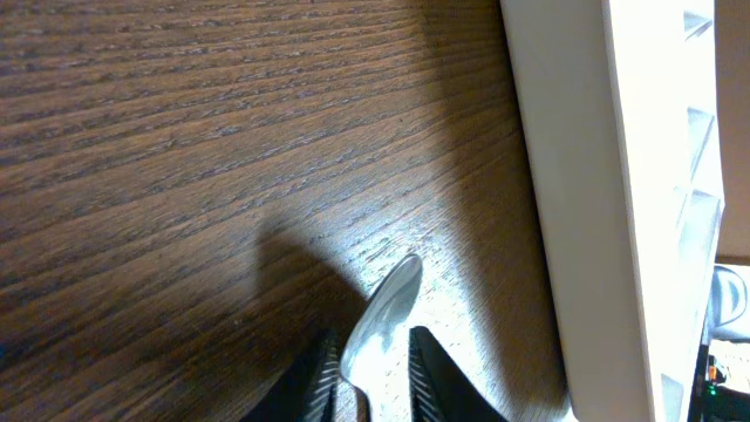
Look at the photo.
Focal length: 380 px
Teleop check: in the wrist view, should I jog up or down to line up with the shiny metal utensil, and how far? Down: 14 millimeters
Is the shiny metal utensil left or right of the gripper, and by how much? Right: 1 millimeter
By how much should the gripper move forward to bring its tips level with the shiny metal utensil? Roughly 12 millimeters
